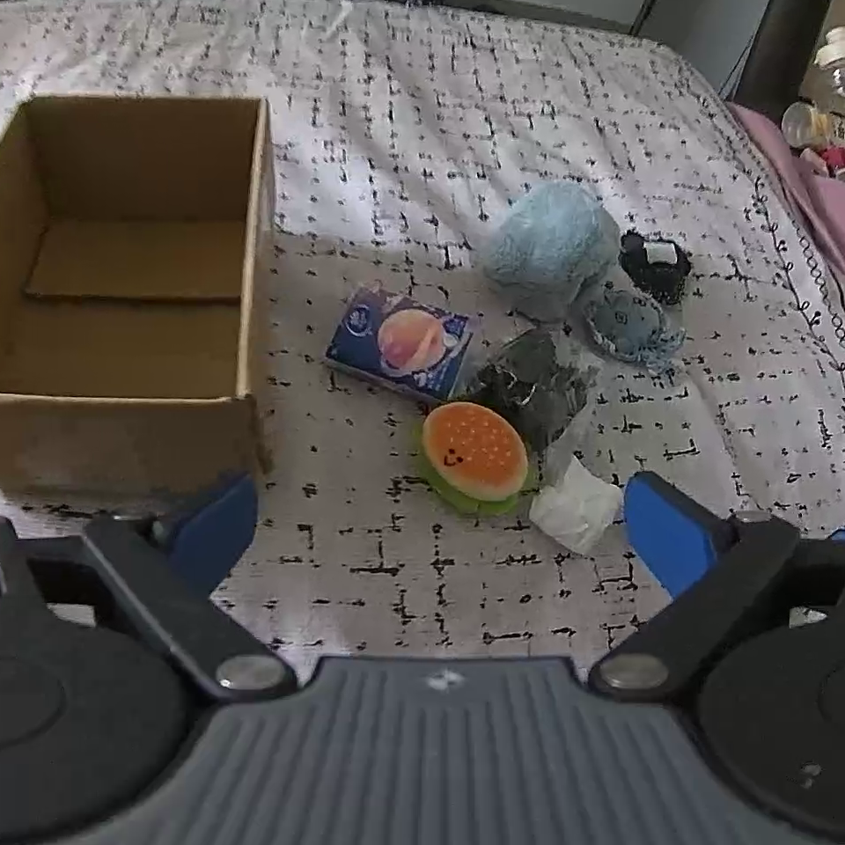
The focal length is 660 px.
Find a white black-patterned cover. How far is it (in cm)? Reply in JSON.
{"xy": [452, 106], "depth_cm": 53.8}
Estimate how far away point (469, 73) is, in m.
0.572
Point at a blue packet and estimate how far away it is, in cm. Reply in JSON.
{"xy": [404, 344], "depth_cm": 34.5}
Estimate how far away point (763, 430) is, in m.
0.395
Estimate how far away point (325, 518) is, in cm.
30.0
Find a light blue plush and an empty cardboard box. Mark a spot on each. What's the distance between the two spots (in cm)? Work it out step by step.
Light blue plush: at (549, 247), depth ≈ 37.1 cm
Empty cardboard box: at (100, 282), depth ≈ 34.0 cm
Offset across the image ≈ 25.8 cm
Depth offset = 37.1 - 34.0 = 3.1 cm
Total distance = √(offset across the image² + depth offset²) = √(25.8² + 3.1²) = 26.0 cm
